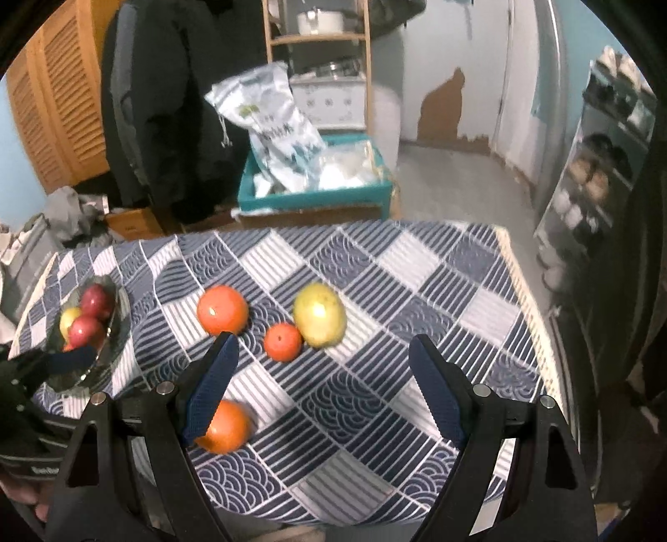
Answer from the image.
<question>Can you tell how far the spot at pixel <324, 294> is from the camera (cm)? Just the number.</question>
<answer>28.9</answer>
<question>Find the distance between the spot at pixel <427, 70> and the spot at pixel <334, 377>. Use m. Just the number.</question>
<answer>1.620</answer>
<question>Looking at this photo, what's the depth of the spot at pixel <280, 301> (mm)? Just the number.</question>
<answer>353</answer>
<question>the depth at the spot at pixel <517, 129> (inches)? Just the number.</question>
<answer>43.0</answer>
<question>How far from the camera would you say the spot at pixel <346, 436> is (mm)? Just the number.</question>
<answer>231</answer>
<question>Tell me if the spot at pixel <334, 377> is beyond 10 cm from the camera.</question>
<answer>yes</answer>
